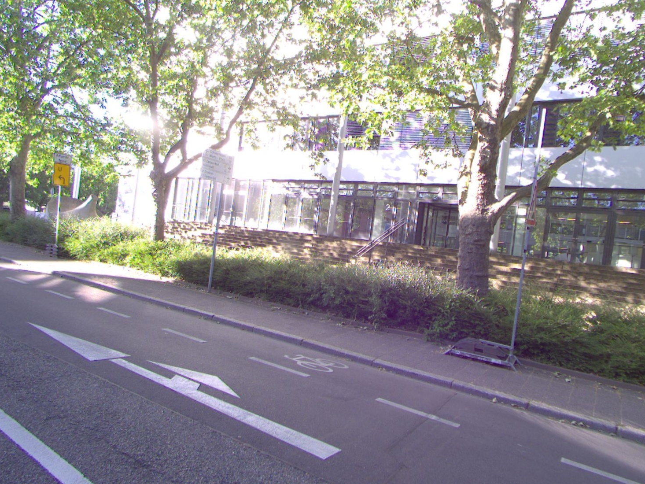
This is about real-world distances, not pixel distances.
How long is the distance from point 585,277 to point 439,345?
27.5ft

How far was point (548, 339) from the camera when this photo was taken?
699cm

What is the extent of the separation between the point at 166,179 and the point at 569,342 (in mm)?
12077

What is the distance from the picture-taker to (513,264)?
49.3 feet

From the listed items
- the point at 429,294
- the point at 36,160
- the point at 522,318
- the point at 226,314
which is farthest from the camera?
the point at 36,160

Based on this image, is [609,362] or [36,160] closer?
[609,362]

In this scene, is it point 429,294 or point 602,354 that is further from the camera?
point 429,294

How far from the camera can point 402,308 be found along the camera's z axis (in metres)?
8.75

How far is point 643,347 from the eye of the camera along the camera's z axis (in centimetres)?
673

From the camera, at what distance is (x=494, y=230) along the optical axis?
851cm

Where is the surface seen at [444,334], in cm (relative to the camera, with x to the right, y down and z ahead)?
(229, 167, 804)

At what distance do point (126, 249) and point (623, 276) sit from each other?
52.1 ft

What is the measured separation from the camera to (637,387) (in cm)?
632

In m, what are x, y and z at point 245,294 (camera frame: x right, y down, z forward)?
(-1.94, 1.27, 11.05)

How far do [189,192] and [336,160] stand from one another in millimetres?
17806

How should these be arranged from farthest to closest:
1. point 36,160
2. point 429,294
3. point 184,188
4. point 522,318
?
point 184,188 → point 36,160 → point 429,294 → point 522,318

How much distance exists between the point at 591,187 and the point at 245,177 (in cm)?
1996

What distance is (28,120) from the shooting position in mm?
19819

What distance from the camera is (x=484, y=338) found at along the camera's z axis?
7767 millimetres

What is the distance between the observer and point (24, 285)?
32.2ft

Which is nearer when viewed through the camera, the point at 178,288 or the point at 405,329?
the point at 405,329

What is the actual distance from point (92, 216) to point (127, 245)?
17.6 feet

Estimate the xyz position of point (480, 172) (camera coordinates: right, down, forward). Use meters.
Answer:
(3.13, -1.33, 8.53)
